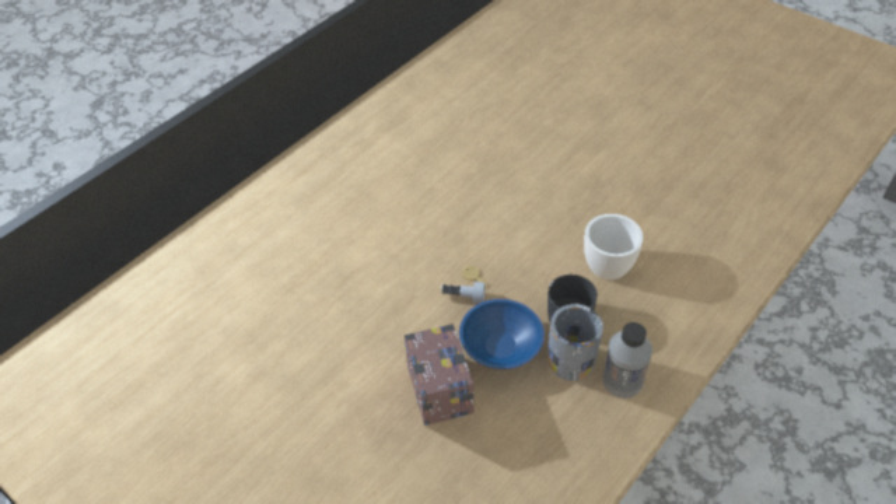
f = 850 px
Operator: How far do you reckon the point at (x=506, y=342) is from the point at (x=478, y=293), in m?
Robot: 0.082
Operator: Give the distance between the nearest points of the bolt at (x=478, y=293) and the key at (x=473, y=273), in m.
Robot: 0.011
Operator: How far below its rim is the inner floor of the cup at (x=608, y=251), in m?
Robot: 0.064
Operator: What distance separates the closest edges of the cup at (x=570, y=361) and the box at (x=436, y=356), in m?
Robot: 0.118
